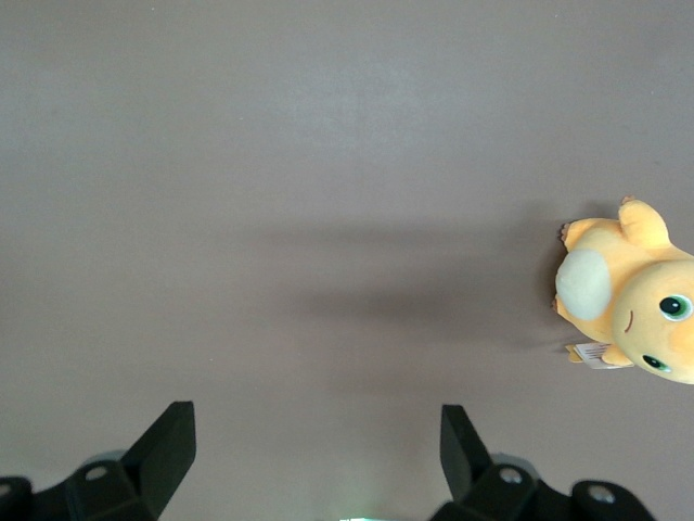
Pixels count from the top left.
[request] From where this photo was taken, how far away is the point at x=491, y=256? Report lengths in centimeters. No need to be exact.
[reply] 58 cm
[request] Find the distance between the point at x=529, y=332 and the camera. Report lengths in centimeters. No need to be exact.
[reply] 60 cm
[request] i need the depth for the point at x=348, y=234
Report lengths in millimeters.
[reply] 573 mm
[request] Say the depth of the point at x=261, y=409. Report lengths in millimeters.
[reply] 648 mm
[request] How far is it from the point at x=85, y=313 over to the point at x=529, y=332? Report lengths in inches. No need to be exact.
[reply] 25 in
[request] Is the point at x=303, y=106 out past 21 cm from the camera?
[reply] yes
